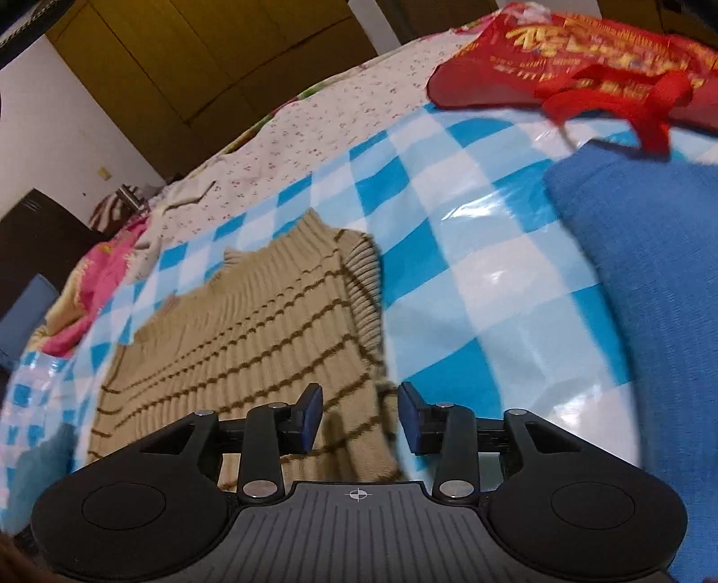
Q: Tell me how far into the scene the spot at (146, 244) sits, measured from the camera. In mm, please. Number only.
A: 656
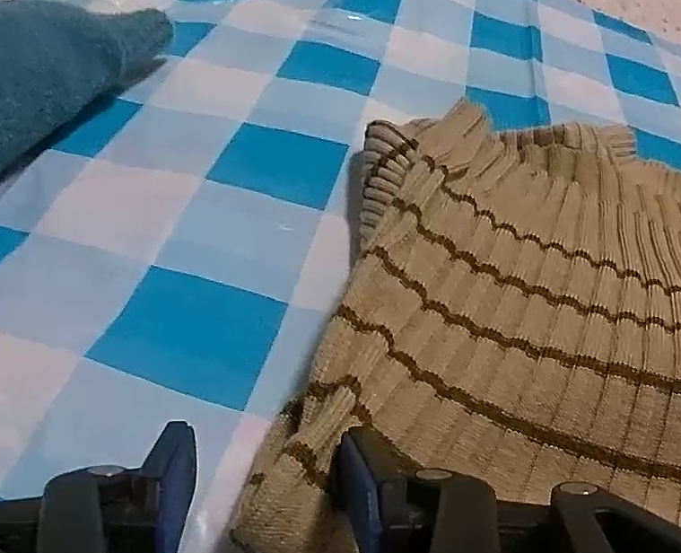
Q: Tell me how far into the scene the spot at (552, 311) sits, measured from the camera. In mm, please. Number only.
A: 214
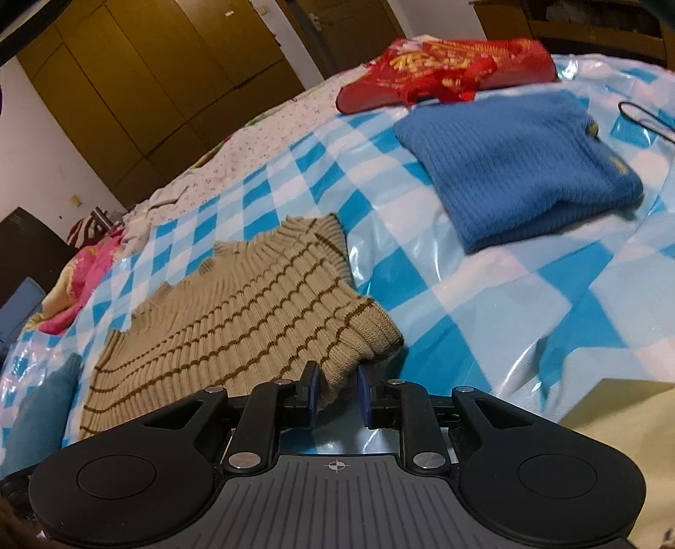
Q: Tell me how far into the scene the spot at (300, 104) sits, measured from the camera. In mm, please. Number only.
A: 910
